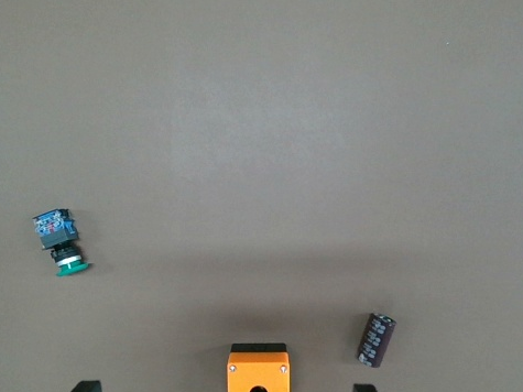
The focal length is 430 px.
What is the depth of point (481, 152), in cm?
51.7
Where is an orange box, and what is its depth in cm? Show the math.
Pixel: (259, 384)
Edge pixels: (227, 385), (291, 385)
Apparent size = 291 - 227 = 64 px
Real size ≈ 7.5 cm
Depth = focal length · real size / apparent size = 430 · 7.5 / 64 = 50.4 cm
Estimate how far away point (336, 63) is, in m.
0.504
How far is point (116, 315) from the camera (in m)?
0.548
